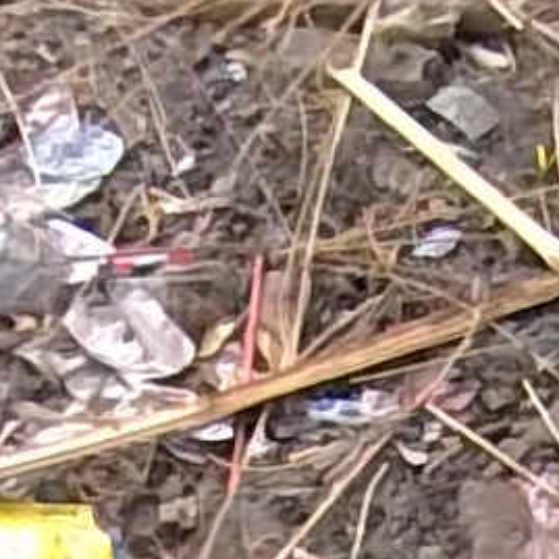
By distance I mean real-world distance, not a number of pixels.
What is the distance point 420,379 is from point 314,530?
0.160 m

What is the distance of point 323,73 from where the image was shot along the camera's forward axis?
1.227 meters

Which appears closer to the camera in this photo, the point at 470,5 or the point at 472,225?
the point at 472,225

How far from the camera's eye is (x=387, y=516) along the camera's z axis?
2.998 feet

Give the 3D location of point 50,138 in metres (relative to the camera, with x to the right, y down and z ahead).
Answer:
(-0.218, -0.134, 1.222)

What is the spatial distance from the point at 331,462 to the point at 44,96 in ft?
1.716

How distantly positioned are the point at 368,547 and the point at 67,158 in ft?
1.684

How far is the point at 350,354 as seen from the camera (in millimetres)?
1017

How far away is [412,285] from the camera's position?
3.496 ft

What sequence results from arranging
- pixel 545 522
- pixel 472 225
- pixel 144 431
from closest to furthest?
pixel 545 522, pixel 144 431, pixel 472 225

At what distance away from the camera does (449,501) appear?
91.3 cm

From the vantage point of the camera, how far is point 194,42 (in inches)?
51.03

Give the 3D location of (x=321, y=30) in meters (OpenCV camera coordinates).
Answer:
(0.044, -0.253, 1.272)

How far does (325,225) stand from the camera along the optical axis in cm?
112.6

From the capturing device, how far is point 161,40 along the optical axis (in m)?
1.297

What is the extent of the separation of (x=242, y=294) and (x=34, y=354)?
18.1 cm

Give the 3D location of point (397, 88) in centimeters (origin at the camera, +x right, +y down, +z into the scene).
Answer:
(11.9, -19.1, 123.5)

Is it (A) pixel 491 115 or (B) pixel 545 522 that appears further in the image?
(A) pixel 491 115

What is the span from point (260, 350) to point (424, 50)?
40.6cm

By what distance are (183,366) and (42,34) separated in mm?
460

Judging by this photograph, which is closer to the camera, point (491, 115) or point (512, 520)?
point (512, 520)

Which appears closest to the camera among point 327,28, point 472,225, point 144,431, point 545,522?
point 545,522

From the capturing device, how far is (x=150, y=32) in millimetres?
1298
